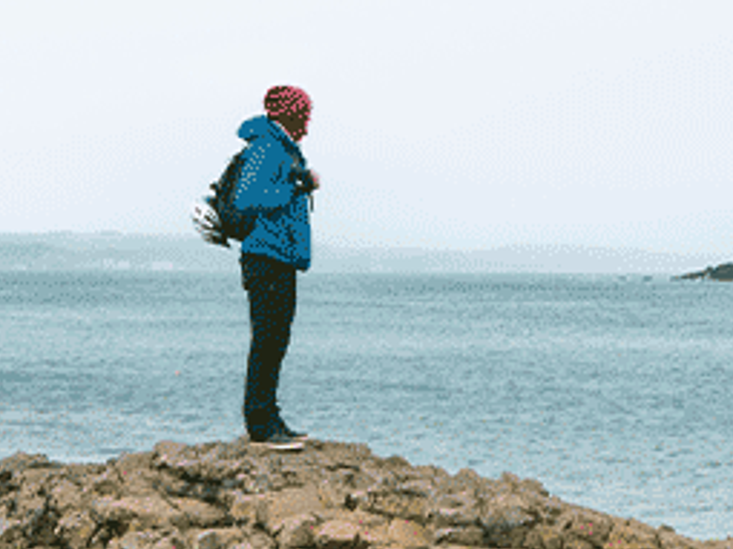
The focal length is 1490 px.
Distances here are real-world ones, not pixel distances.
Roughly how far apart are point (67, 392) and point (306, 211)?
38.5 meters

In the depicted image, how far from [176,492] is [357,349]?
6167cm

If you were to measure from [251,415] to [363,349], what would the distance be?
60.8 metres

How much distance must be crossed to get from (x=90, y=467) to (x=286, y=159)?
3.41 metres

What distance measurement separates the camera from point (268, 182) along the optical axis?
1175 centimetres

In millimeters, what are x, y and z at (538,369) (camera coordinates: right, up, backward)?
(6940, -3866, -60678)

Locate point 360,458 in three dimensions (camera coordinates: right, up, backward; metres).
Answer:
(-0.05, -1.56, -12.60)

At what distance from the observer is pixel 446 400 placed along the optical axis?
47451 millimetres

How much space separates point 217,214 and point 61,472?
2754mm

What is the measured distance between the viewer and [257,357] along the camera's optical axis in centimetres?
1253

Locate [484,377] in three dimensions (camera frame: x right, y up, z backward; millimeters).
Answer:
(4397, -3909, -56212)

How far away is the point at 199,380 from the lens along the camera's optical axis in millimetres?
54643

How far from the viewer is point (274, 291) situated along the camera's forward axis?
39.2ft

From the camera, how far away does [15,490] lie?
12527 mm

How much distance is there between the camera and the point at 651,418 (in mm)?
41089

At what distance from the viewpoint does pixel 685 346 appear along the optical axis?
76.4 metres

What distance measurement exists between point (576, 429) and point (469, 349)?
3546cm

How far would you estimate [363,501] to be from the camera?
450 inches
